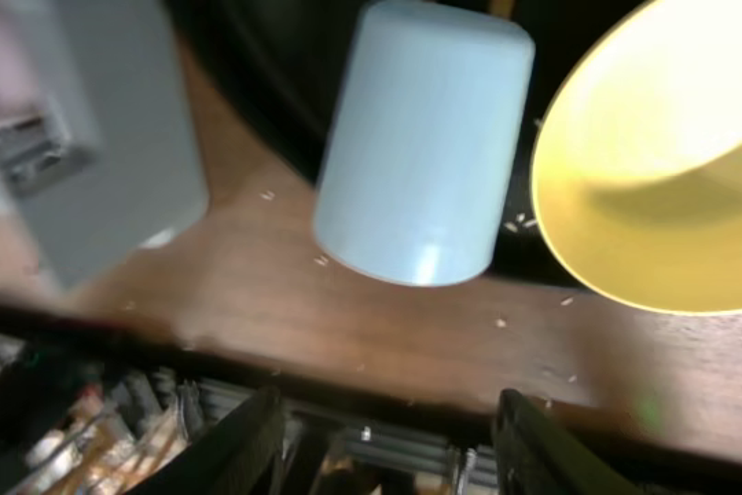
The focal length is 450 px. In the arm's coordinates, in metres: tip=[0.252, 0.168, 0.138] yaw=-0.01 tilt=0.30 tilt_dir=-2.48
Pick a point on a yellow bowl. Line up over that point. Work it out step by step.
Yellow bowl: at (694, 151)
Where the gripper would land: (437, 229)
Error right in the image ≈ 0.098 m
Error up in the image ≈ 0.008 m
Image right, in the arm's axes = (cos(yaw), sin(yaw)) = (cos(-0.01), sin(-0.01)) = (1.000, -0.010)
Image up, in the arm's axes = (-sin(yaw), cos(yaw)) = (0.010, 1.000)
Move = error right × image right + error up × image up = 0.098 × (1.000, -0.010) + 0.008 × (0.010, 1.000) = (0.098, 0.007) m
Target = tip + move = (0.252, 0.168) + (0.098, 0.007) = (0.350, 0.175) m
Length of the move = √(0.098² + 0.007²) = 0.098 m
Lined up before moving (within 0.02 m)? 0.098 ≥ 0.02, so no
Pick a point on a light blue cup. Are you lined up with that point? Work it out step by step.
Light blue cup: at (423, 145)
Where the gripper would land: (437, 229)
Error right in the image ≈ -0.007 m
Error up in the image ≈ 0.027 m
Image right, in the arm's axes = (cos(yaw), sin(yaw)) = (cos(-0.01), sin(-0.01)) = (1.000, -0.010)
Image up, in the arm's axes = (-sin(yaw), cos(yaw)) = (0.010, 1.000)
Move = error right × image right + error up × image up = -0.007 × (1.000, -0.010) + 0.027 × (0.010, 1.000) = (-0.007, 0.027) m
Target = tip + move = (0.252, 0.168) + (-0.007, 0.027) = (0.245, 0.195) m
Length of the move = √((-0.007)² + 0.027²) = 0.028 m
Lined up (within 0.02 m)? 0.028 ≥ 0.02, so no
